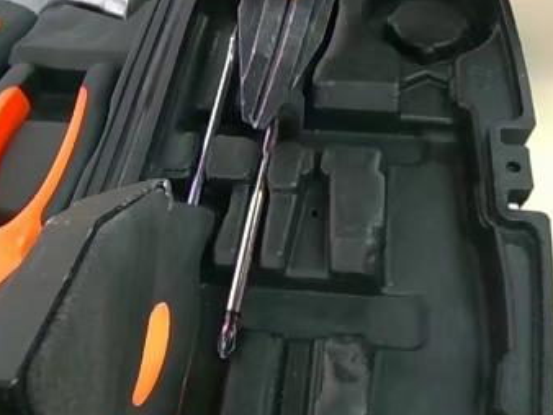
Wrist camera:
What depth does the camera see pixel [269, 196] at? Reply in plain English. Relative to the camera, pixel [269, 196] sits at a depth of 0.230 metres.
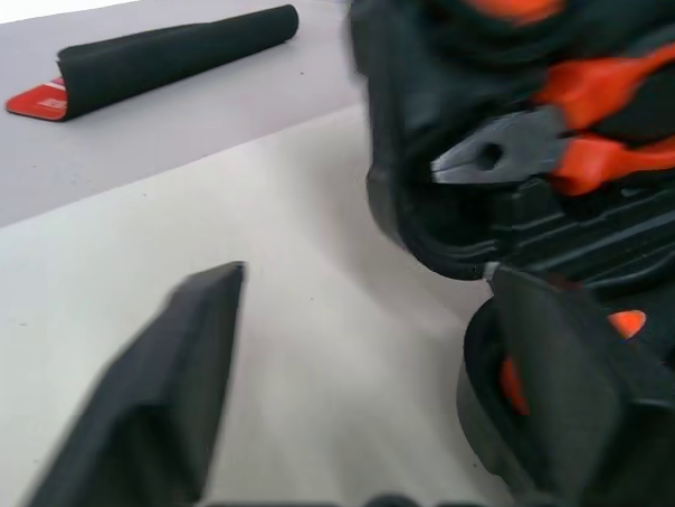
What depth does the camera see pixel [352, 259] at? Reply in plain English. Relative to the camera, pixel [352, 259] sits at a depth of 0.160 metres.
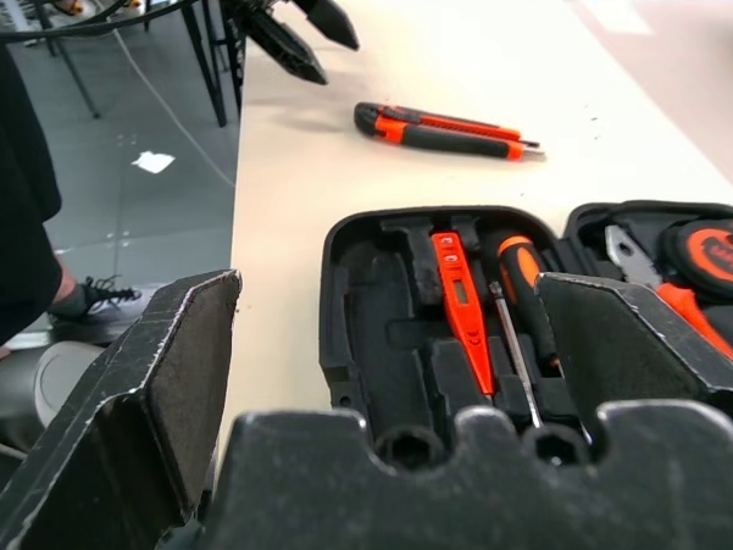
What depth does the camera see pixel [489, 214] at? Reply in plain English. Relative to the camera, pixel [489, 214] sits at a depth of 0.296 metres.
